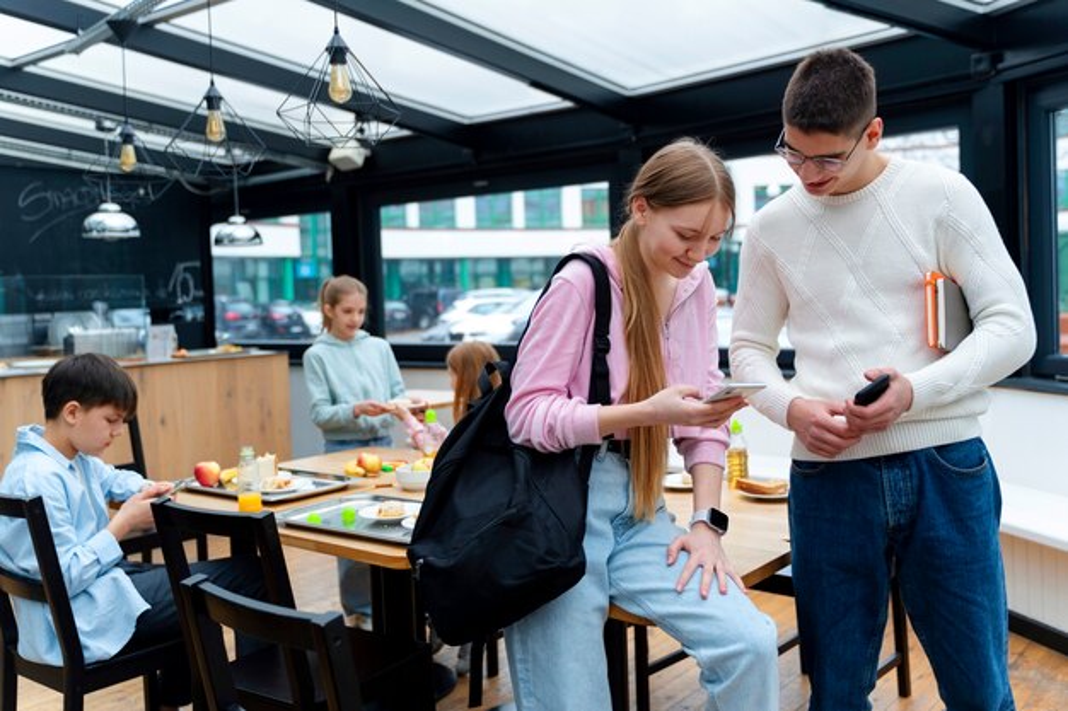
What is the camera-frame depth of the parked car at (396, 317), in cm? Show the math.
Edges: (398, 299), (398, 330)
Real size parallel to the image plane ≈ 22.7 cm
Size in pixels = 330 - 299 = 31 px
Focal length ≈ 970 px
Depth = focal length · real size / size in pixels = 970 · 22.7 / 31 = 710.3 cm
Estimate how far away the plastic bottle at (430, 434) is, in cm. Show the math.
Edges: (413, 421), (436, 453)
Real size parallel to the image plane ≈ 13.0 cm
Size in pixels = √((436 - 413)² + (453 - 421)²) = 39 px
Depth = focal length · real size / size in pixels = 970 · 13.0 / 39 = 323.3 cm
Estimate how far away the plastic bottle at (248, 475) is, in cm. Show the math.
Edges: (244, 446), (250, 513)
Real size parallel to the image plane ≈ 19.2 cm
Size in pixels = √((250 - 244)² + (513 - 446)²) = 67 px
Depth = focal length · real size / size in pixels = 970 · 19.2 / 67 = 278.0 cm
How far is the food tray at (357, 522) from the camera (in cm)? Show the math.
Edges: (277, 517), (411, 536)
Real size parallel to the image plane ≈ 32.6 cm
Size in pixels = √((411 - 277)² + (536 - 517)²) = 135 px
Depth = focal length · real size / size in pixels = 970 · 32.6 / 135 = 234.2 cm
